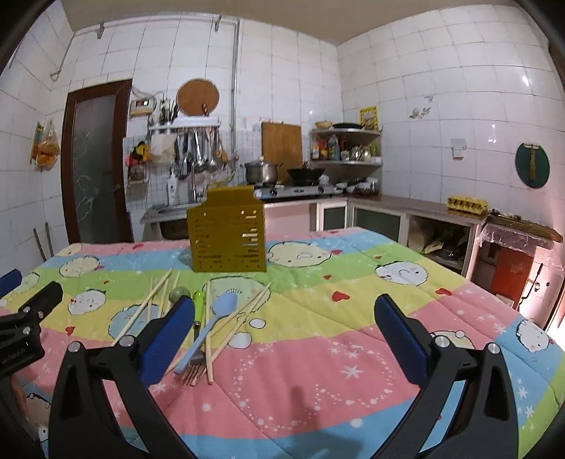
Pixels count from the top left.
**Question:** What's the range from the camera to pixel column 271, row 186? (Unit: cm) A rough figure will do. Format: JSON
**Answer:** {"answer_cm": 154}

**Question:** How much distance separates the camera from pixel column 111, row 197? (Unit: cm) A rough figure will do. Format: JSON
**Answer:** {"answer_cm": 131}

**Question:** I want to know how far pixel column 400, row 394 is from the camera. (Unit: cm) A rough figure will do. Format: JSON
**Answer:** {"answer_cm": 13}

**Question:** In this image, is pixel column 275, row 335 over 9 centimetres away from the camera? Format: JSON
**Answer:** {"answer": true}

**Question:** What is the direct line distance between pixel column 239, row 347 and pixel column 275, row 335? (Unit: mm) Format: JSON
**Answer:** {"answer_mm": 46}

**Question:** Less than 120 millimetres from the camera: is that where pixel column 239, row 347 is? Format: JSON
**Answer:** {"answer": false}

